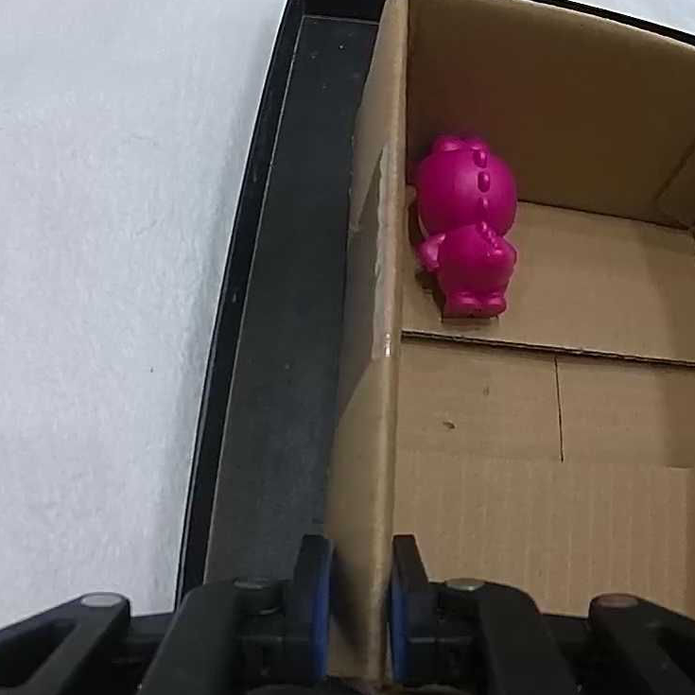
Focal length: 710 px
1. Compared with the spot now at the image centre, does the red toy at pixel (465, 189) slip out of the picture earlier or later when the camera turns left?
Earlier.
2. Which way should the camera turn, left or right, for the red toy to leave the frame before whatever is at the centre of the current view does?
Left.
3. To back away from the cardboard box at pixel (681, 420), should the gripper move toward the right or left side of the image?
Left.
